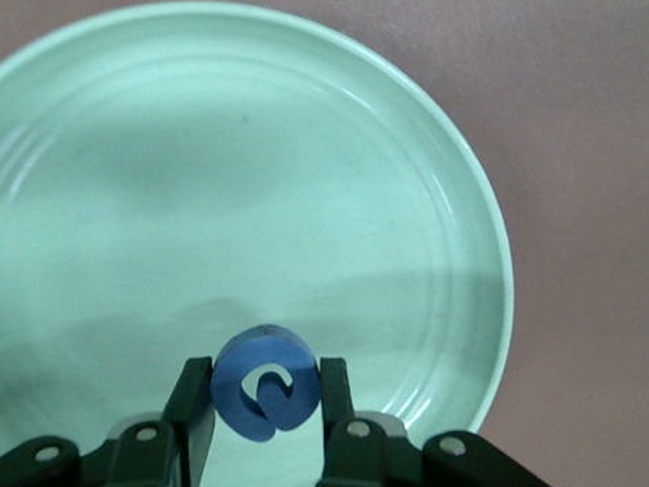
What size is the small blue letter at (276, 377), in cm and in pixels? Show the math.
True size ≈ 3.1 cm
Edge pixels: (215, 403), (314, 361)
Apparent size = √((314 - 215)² + (403 - 361)²) = 108 px
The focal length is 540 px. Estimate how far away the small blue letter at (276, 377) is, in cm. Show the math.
Distance = focal length × true size / apparent size = 540 × 3.1 / 108 = 15.5 cm
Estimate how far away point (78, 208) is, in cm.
18.4
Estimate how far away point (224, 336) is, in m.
0.196
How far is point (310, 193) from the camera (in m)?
0.187
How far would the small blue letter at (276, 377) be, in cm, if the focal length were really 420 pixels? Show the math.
Distance = focal length × true size / apparent size = 420 × 3.1 / 108 = 12.1 cm
